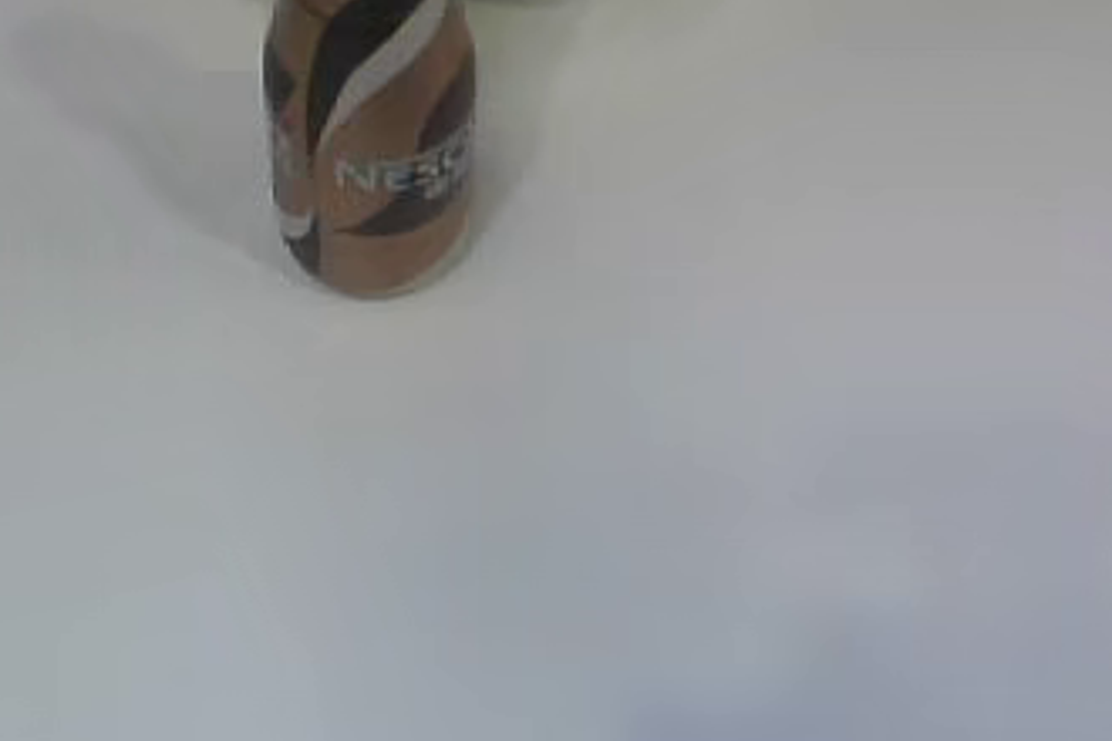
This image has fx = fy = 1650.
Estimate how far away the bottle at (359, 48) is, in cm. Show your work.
Physical span ~ 5.5 cm
Endpoints: (267, 48), (473, 48)
Apparent span = 473 - 267 = 206 px
Distance = focal length * physical span / apparent span = 1650 * 5.5 / 206 = 44.1 cm
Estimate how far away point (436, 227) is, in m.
0.492
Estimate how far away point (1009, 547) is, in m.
0.510
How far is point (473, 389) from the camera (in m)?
0.506
